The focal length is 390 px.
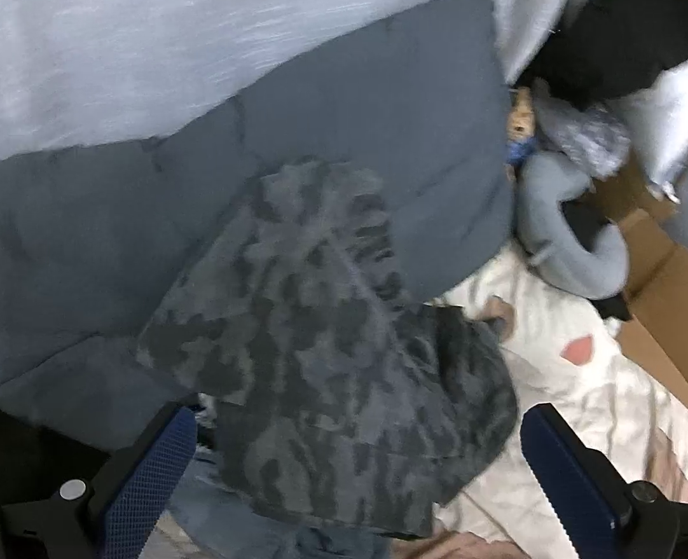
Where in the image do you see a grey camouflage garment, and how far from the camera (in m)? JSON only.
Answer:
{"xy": [320, 353], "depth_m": 0.377}

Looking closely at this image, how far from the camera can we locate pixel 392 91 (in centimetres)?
42.4

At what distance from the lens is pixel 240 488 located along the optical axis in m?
0.300

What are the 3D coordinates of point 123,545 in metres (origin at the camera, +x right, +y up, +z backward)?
(-0.051, -0.060, -0.064)

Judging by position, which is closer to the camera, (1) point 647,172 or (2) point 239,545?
(2) point 239,545

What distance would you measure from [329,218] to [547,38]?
0.498 meters

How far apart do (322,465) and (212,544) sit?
18.9 centimetres

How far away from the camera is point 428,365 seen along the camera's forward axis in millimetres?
535

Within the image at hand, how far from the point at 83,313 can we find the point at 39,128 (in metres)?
0.190

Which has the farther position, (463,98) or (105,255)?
(463,98)

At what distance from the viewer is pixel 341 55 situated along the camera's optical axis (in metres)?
0.404

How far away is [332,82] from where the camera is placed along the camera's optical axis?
1.313 feet

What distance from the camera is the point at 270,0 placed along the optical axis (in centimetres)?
32.2

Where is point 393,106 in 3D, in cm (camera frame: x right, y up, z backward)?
(5.7, 20.4, -42.9)

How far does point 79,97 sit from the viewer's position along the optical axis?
0.264 m

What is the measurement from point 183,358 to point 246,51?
31.8 cm

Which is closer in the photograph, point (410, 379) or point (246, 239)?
point (246, 239)

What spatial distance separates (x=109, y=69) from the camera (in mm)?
267

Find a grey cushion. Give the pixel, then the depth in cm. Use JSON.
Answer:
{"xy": [104, 226], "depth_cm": 32.3}
